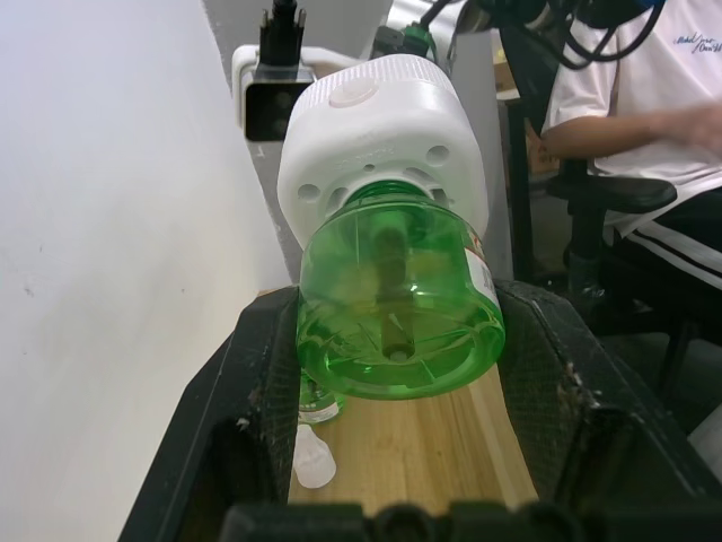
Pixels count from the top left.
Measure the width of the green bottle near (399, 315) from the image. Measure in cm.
3.8 cm

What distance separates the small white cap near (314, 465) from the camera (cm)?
31.6 cm

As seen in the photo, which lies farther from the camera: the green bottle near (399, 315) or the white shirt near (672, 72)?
The white shirt

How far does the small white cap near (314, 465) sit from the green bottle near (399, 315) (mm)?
271 mm

